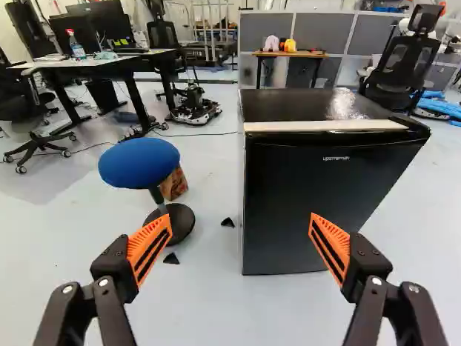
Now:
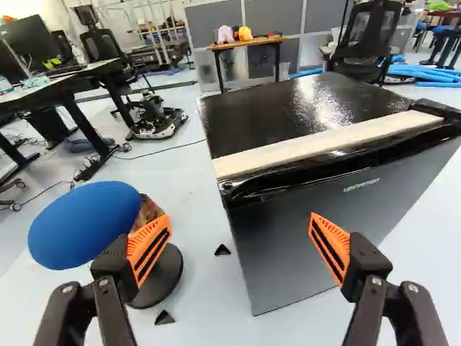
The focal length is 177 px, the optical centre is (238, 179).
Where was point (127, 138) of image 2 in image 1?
[166, 119]
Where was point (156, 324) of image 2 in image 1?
[164, 262]
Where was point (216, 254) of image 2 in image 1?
[222, 224]
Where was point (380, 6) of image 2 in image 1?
[418, 41]
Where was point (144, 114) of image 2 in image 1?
[185, 101]
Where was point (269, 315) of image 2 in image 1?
[256, 278]
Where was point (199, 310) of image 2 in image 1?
[199, 260]
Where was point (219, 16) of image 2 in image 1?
[270, 26]
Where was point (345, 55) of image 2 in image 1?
[378, 81]
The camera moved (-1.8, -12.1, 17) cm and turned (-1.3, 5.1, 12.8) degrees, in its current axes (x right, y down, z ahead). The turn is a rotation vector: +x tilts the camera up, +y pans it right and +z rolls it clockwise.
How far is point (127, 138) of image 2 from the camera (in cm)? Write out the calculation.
Match in image 1: (166, 119)
Lens distortion: small
Corrected for the turn = (166, 119) rotated by (1.3, -5.1, -12.8) degrees = (134, 132)
Disparity in x = 134 - 127 = 7 px, too small to triangulate
Depth ≈ 210.5 cm
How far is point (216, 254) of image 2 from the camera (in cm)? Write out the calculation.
Match in image 1: (222, 224)
Lens distortion: small
Corrected for the turn = (222, 224) rotated by (1.3, -5.1, -12.8) degrees = (216, 224)
Disparity in y = 224 - 254 = -30 px
Pixels from centre = 224 - 179 = 45 px
Depth = (focal length × move down - pixels from centre × move ahead) / disparity = (177 × (-12.1) - 45 × 17) / (-30) = (-2141.7 - 765) / (-30) = -2906.7 / (-30) = 96.9 cm
